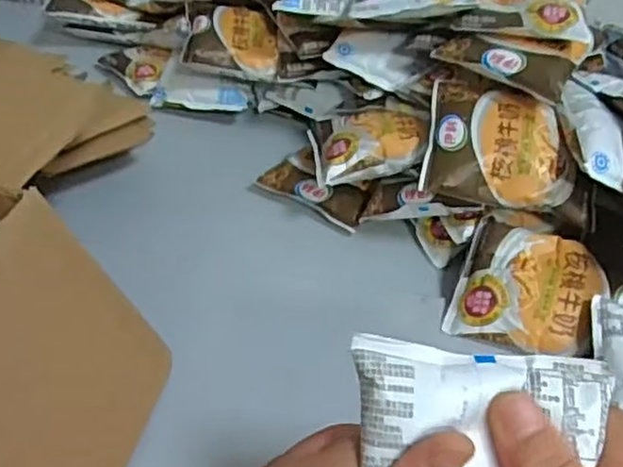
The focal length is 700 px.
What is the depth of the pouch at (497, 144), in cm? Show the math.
Endpoints: (420, 169), (576, 169)
Real size ≈ 11.6 cm
Apparent size = 576 - 420 = 156 px
Distance = focal length * real size / apparent size = 700 * 11.6 / 156 = 52.1 cm
